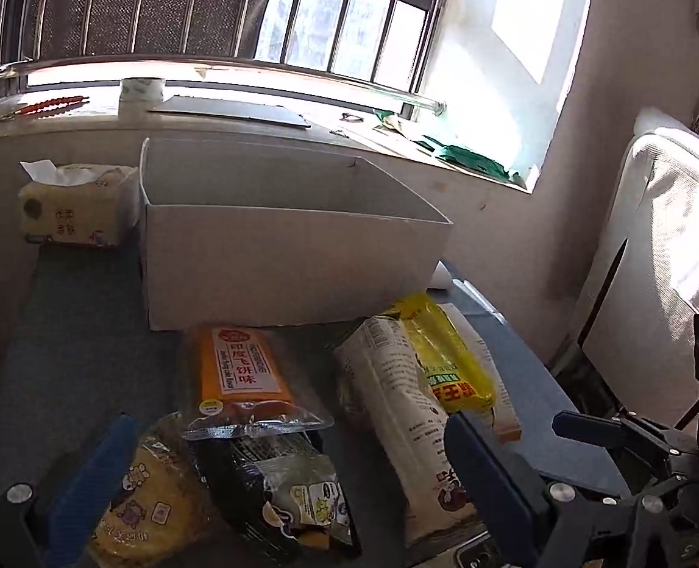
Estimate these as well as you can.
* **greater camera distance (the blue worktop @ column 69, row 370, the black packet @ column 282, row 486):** blue worktop
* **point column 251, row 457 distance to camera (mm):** 170
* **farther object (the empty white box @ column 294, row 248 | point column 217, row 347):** empty white box @ column 294, row 248
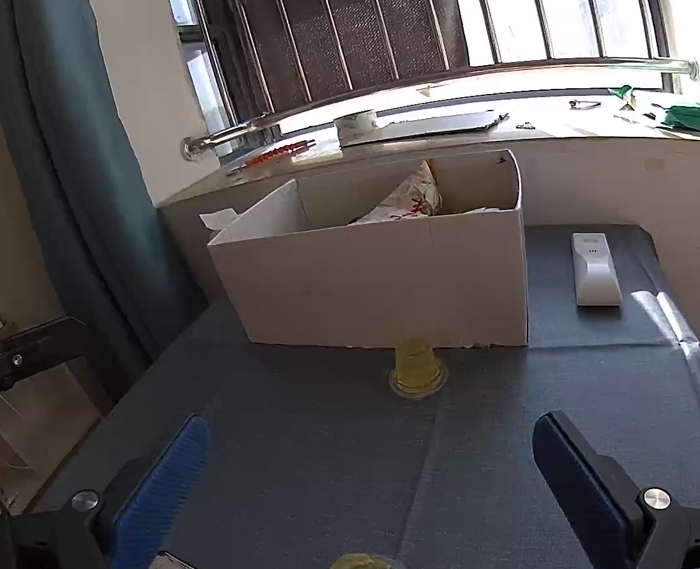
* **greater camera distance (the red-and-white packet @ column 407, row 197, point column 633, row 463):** red-and-white packet @ column 407, row 197
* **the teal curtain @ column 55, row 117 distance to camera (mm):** 537
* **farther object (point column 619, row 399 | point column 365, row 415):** point column 365, row 415
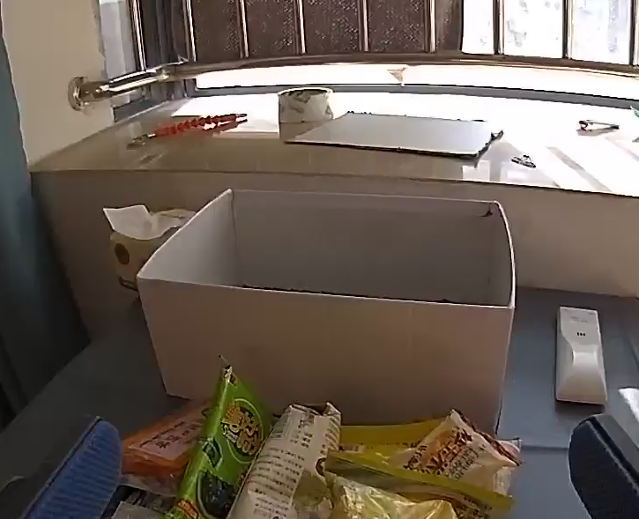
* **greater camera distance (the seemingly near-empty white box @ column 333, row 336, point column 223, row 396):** seemingly near-empty white box @ column 333, row 336
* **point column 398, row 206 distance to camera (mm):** 538
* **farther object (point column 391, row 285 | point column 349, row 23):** point column 349, row 23
